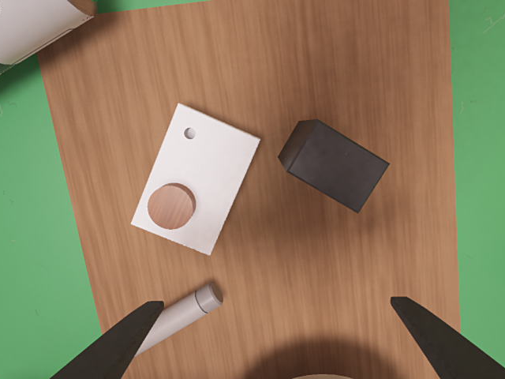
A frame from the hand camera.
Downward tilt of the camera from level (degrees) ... 80
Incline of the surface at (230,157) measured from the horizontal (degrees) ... 0
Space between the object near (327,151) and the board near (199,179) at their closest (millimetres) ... 13
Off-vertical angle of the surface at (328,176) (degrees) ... 90
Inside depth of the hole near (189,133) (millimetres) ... 10
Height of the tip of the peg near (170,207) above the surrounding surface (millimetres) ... 10
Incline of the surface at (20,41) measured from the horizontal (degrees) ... 81
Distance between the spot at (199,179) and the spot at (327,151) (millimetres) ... 78
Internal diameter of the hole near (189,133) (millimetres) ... 6
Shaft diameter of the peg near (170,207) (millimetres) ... 22
